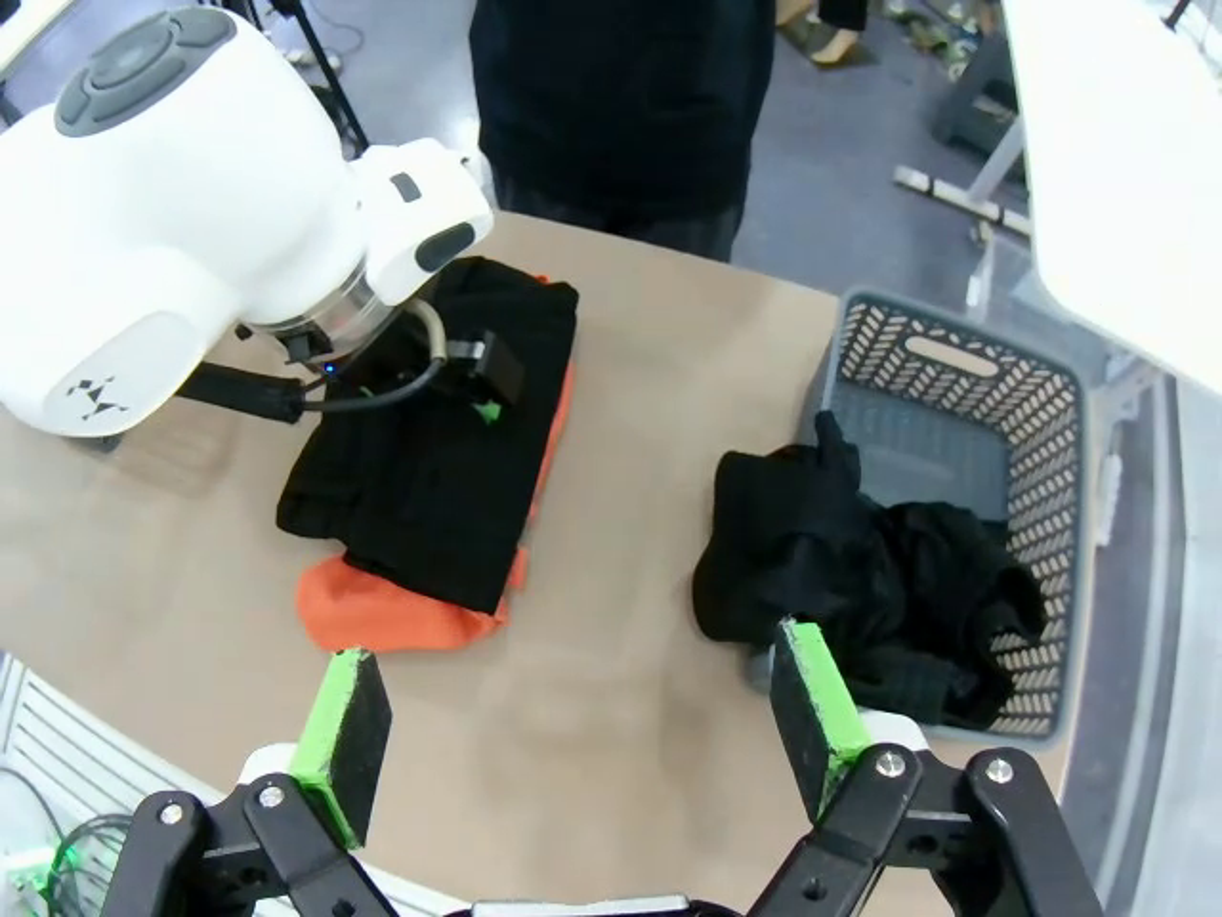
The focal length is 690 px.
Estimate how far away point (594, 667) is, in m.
0.512
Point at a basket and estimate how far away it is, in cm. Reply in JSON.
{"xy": [961, 419], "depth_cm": 58.2}
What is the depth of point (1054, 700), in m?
0.393
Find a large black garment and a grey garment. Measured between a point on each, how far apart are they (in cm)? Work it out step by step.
Large black garment: pixel (422, 486), depth ≈ 46.6 cm
Grey garment: pixel (707, 237), depth ≈ 83.3 cm
Gap across the image ≈ 39.8 cm
Depth gap = 83.3 − 46.6 = 36.7 cm
Straight-line distance = √(gap across the image² + depth gap²) = √(39.8² + 36.7²) = 54.1 cm
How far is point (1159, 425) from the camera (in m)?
1.580
